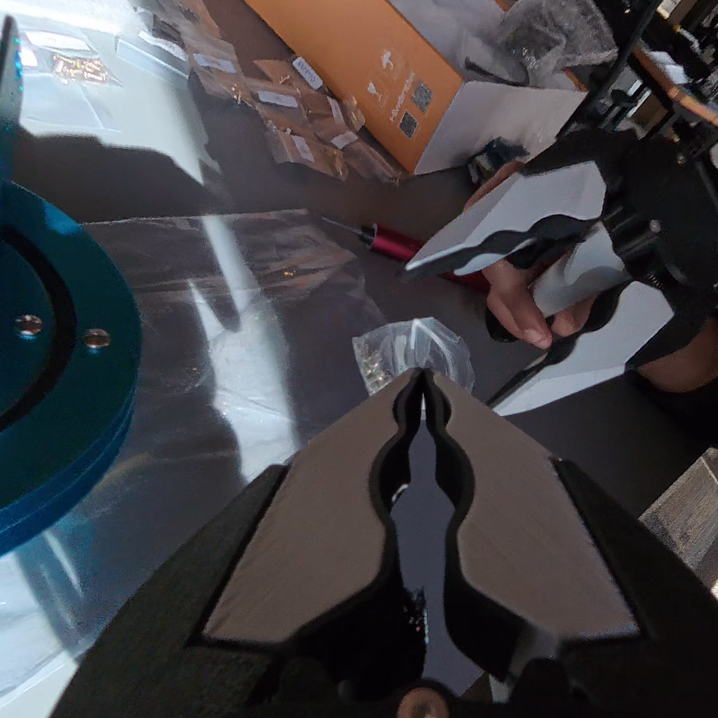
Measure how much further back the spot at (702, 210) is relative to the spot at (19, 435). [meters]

0.079 metres farther.

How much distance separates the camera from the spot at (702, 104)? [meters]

The camera is 2.131 metres from the spot at (702, 104).

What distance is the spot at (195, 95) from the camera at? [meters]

0.369 metres from the camera.

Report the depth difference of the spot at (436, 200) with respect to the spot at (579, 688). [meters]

Depth difference is 0.386 metres.

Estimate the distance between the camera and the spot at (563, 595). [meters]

0.061 metres from the camera.

